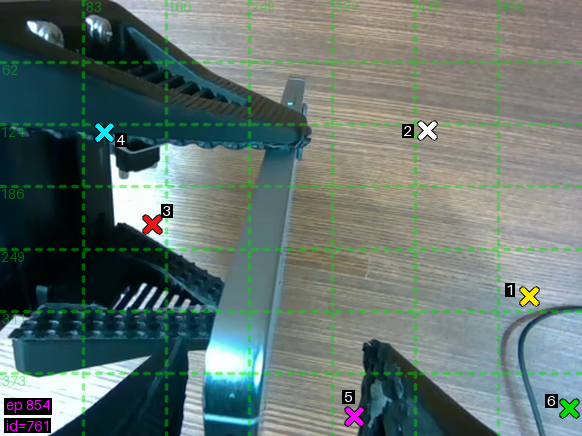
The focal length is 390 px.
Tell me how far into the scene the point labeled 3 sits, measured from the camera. ~35.6 cm
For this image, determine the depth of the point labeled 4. ~9.0 cm
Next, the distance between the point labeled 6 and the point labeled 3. ~38.9 cm
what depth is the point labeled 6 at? ~33.0 cm
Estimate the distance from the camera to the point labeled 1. ~33.8 cm
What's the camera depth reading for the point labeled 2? ~35.2 cm
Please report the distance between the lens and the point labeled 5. ~33.6 cm
